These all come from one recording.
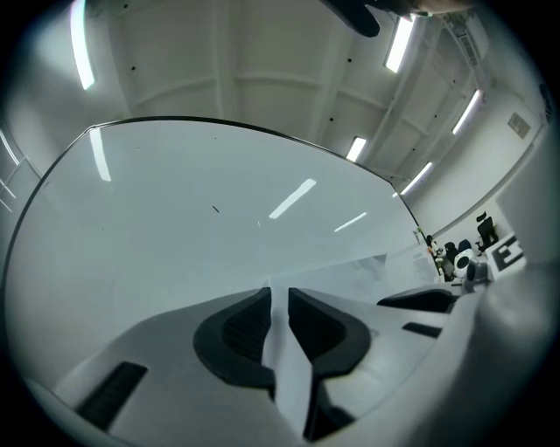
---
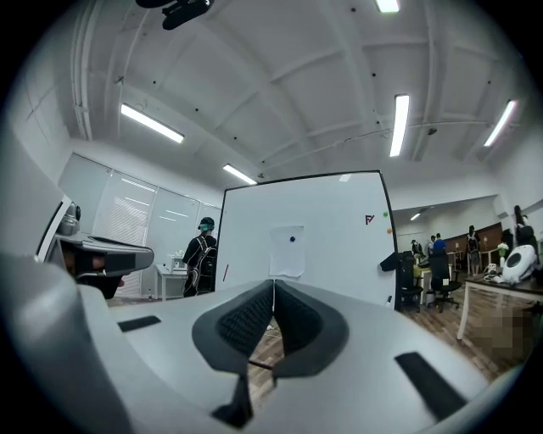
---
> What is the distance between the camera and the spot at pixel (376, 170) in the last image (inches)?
Approximately 28.3 inches.
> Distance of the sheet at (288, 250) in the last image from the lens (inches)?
Approximately 30.7 inches.
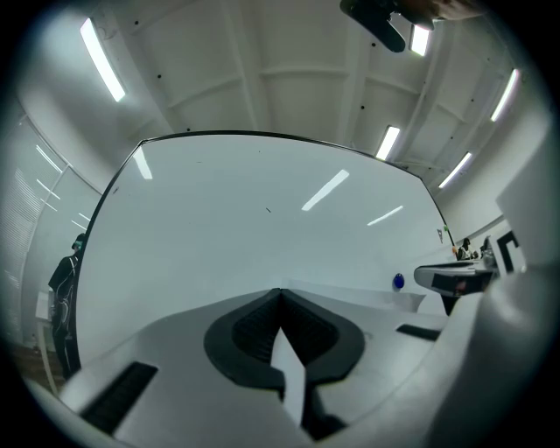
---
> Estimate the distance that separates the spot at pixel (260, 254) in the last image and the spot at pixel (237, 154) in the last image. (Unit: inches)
Approximately 9.6 inches.
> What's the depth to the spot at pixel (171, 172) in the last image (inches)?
Approximately 9.3 inches.
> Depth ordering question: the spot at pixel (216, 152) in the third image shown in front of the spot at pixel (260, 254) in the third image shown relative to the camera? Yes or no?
No.
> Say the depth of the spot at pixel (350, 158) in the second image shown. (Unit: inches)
Approximately 127.4 inches.
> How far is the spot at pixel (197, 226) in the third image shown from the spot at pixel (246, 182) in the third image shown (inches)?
Approximately 4.8 inches.
